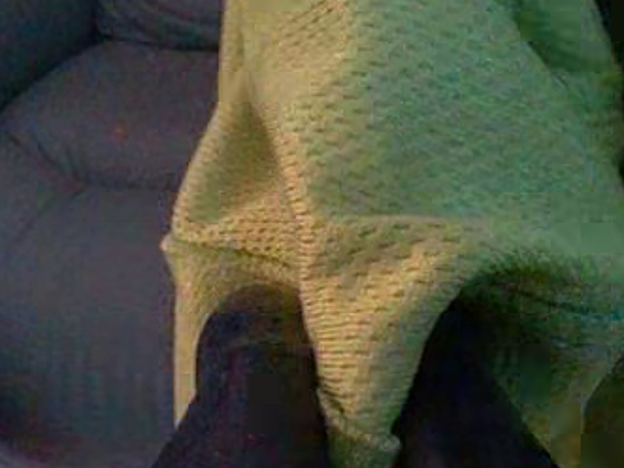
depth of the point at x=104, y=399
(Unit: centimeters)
The point at x=104, y=399 sits about 57.9 centimeters away.

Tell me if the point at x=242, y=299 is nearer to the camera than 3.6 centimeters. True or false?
false

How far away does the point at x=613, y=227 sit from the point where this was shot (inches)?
3.0 inches or so.

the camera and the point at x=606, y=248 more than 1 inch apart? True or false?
true

